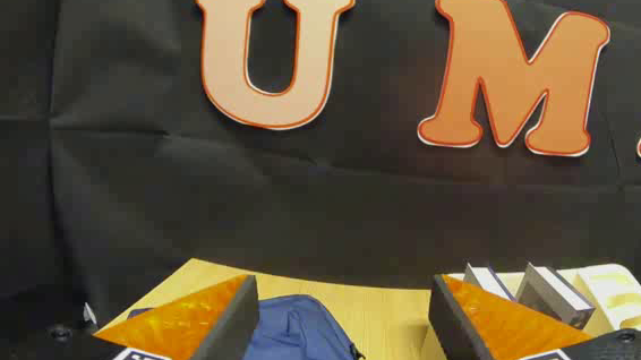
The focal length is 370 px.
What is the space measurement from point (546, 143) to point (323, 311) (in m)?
0.530

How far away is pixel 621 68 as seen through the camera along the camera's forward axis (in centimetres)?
49.5

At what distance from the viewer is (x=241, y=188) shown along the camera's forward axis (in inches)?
29.66

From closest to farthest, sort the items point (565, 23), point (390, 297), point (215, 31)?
point (565, 23) → point (215, 31) → point (390, 297)

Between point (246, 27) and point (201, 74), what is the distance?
0.142m

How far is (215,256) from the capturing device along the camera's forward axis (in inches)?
33.83

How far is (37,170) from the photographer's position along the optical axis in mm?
643

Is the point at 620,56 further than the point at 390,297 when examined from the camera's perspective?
No

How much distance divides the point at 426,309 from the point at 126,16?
3.078 feet

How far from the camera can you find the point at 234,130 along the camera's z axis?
0.698 meters

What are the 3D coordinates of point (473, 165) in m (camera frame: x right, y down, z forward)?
(0.290, -0.022, 0.646)

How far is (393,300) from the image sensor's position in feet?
2.460

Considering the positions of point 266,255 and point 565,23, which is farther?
point 266,255

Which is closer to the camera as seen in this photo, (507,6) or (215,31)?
(507,6)

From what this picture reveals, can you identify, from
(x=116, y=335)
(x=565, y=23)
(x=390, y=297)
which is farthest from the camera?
(x=390, y=297)

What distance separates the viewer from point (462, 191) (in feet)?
2.213

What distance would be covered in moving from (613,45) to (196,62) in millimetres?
838

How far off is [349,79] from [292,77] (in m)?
0.106

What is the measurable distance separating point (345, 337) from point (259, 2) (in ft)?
2.219

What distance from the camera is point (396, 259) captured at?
0.778 meters

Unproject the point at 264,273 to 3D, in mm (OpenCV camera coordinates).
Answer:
(-137, 264, 858)

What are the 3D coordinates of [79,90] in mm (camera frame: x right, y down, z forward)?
(-523, -187, 633)

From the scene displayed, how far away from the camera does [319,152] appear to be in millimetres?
685
